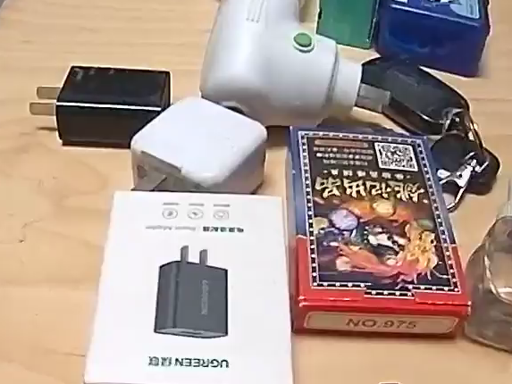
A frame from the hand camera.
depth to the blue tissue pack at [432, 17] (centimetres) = 30.6
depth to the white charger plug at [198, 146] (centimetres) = 24.4
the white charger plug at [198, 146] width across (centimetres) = 5.0
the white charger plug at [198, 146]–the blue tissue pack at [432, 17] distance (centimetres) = 16.1
